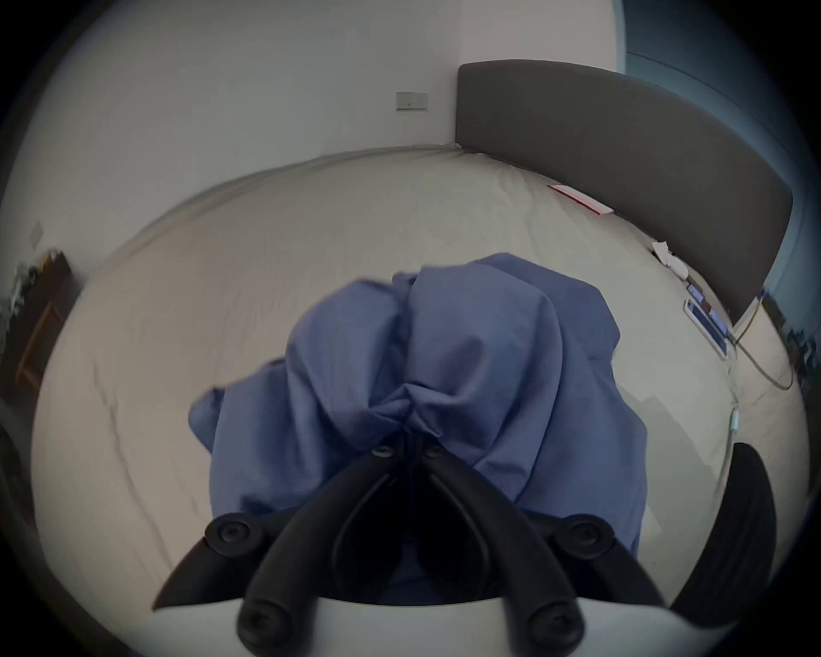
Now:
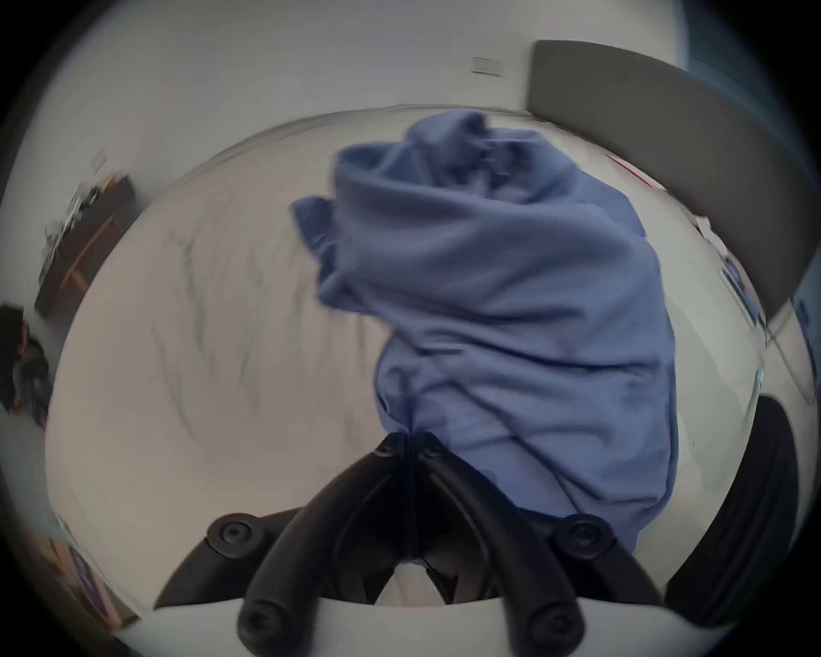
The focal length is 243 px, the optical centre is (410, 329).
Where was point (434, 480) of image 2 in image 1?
on the gripper
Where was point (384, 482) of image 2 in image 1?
on the gripper
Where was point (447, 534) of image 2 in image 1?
on the gripper
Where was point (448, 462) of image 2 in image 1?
on the gripper
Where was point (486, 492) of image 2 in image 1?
on the gripper
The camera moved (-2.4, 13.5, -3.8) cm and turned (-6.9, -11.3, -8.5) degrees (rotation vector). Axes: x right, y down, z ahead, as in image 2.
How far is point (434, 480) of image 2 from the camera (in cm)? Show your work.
Same point in image 1: it moves with the camera, so can't triangulate
Depth ~ 7.2 cm
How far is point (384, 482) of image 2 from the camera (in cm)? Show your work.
Same point in image 1: it moves with the camera, so can't triangulate
Depth ~ 7.0 cm
